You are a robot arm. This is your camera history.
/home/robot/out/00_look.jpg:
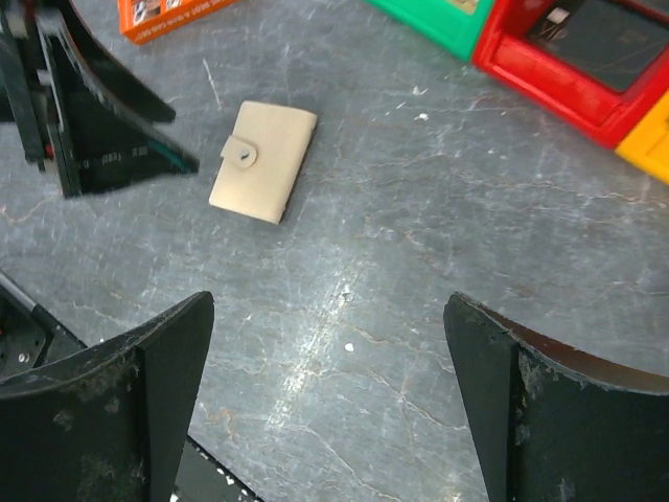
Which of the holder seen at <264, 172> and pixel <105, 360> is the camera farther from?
holder seen at <264, 172>

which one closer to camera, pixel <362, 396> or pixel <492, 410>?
pixel <492, 410>

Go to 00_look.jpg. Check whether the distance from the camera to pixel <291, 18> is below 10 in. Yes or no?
No

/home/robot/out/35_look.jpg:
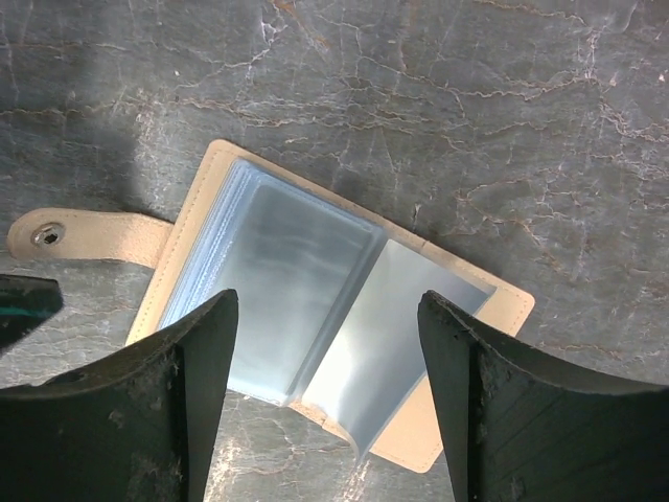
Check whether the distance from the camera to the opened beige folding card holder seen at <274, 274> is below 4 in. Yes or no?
No

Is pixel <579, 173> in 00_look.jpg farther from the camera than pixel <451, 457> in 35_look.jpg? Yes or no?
Yes

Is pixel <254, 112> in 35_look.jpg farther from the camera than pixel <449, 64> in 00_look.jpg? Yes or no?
No

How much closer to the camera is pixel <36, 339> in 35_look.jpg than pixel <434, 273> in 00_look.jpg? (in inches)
5.8

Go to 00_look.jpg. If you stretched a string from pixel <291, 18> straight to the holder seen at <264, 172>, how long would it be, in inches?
6.7

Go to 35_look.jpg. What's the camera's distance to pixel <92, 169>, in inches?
6.4

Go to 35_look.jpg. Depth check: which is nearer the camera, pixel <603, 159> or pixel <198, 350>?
pixel <198, 350>

